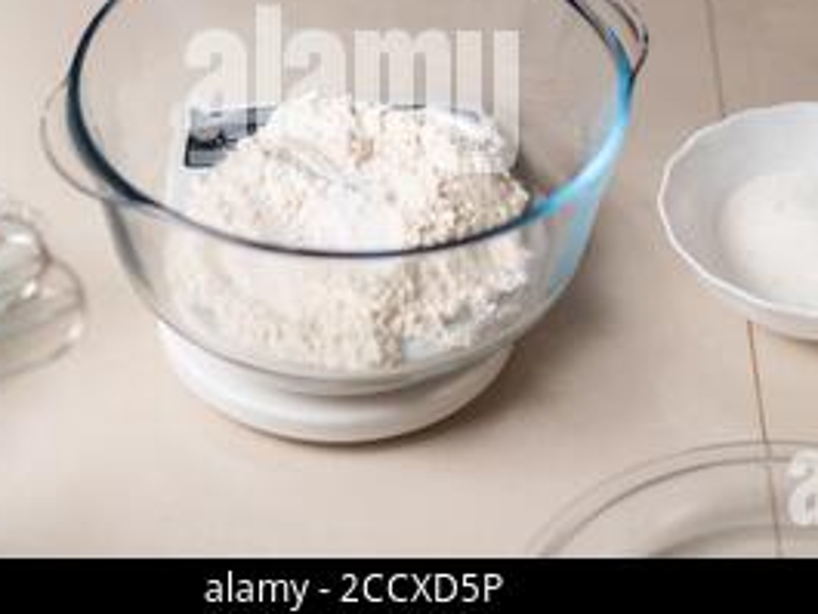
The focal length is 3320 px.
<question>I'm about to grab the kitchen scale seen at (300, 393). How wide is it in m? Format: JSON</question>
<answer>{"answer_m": 0.13}</answer>
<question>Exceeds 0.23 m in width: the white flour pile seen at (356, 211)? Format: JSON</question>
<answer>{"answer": false}</answer>
